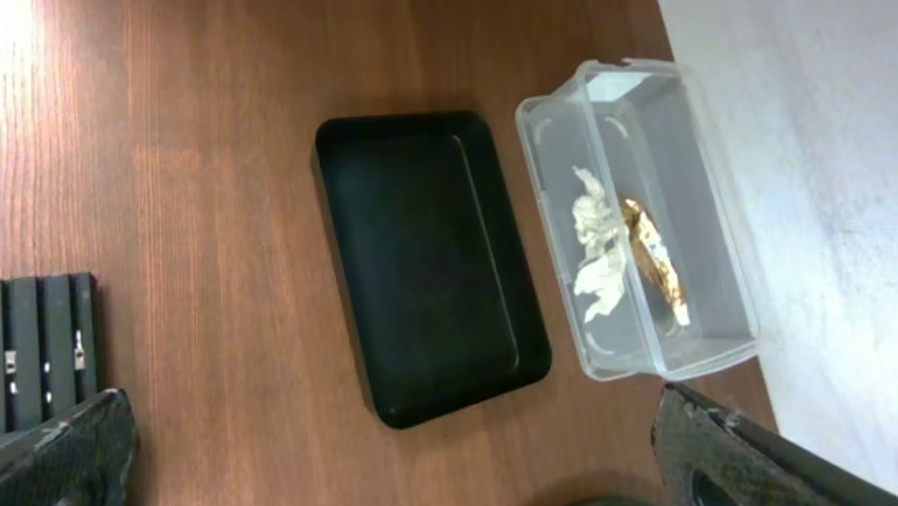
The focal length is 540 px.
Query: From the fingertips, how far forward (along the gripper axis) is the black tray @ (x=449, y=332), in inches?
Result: Roughly 13.4 in.
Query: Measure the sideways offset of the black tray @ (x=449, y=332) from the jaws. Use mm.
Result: Right 45 mm.
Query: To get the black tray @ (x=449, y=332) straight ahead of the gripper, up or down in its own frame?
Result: Down.
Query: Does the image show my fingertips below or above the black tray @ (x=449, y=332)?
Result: Below.
